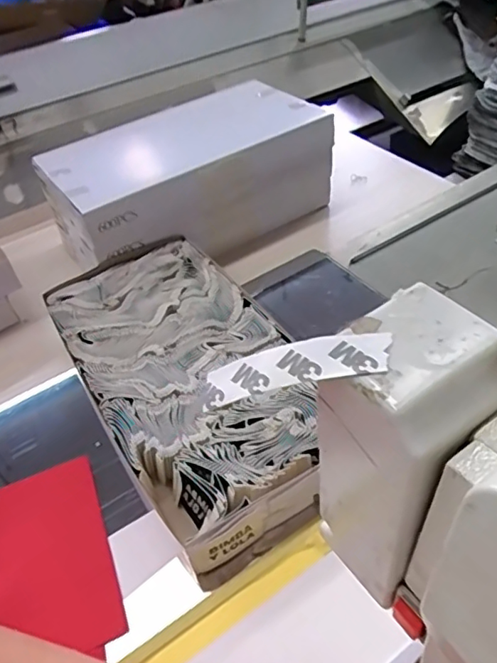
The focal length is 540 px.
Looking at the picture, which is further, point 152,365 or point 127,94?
point 127,94

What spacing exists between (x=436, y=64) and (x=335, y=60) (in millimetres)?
371

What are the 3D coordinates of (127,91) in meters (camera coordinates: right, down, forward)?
(-0.249, -0.496, 1.102)

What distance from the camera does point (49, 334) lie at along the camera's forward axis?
557mm

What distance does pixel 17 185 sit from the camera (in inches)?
39.52

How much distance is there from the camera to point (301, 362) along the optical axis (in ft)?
0.516

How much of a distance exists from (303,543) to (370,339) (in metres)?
0.250

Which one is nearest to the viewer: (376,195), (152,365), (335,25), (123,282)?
(152,365)

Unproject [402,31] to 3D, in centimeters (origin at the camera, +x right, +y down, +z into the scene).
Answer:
(41.2, -80.2, 142.8)

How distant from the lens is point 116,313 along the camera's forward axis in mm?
501

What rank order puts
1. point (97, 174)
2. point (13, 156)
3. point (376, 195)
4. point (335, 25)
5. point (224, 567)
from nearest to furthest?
point (224, 567), point (97, 174), point (376, 195), point (13, 156), point (335, 25)

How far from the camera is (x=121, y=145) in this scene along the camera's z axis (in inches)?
24.85

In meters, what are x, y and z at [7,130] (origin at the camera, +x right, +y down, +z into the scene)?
(-0.475, -0.396, 1.053)

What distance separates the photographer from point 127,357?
45.8 cm

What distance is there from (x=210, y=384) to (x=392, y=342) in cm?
28.4

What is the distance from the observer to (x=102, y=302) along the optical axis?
0.514 metres

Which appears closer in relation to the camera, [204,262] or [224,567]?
[224,567]

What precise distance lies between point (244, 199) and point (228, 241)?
5.3cm

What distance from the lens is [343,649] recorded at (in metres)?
0.321

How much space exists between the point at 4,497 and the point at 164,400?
0.140 meters

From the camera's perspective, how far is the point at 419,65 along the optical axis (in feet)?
5.025

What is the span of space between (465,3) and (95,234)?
131.0 cm

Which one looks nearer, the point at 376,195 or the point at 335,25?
the point at 376,195
